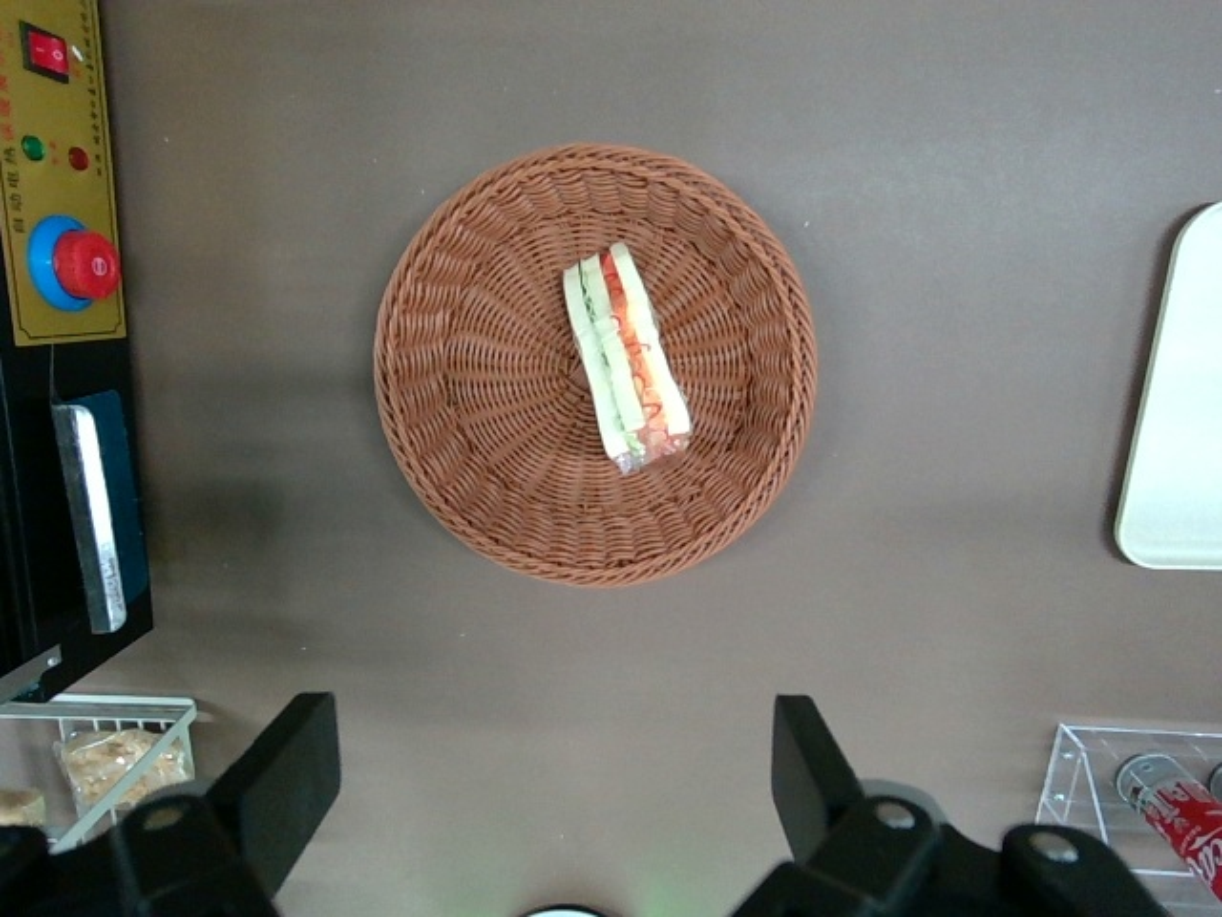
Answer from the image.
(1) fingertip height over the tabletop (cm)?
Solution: 39.5
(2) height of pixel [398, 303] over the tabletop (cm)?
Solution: 4.7
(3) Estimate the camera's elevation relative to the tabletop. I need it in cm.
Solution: 53.8
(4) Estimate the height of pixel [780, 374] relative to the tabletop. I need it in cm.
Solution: 4.0
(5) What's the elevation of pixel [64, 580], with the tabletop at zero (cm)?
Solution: 11.2
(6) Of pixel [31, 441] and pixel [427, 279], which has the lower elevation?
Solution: pixel [427, 279]
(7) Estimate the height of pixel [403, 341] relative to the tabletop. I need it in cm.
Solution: 3.8
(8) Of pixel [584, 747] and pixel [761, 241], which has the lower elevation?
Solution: pixel [584, 747]
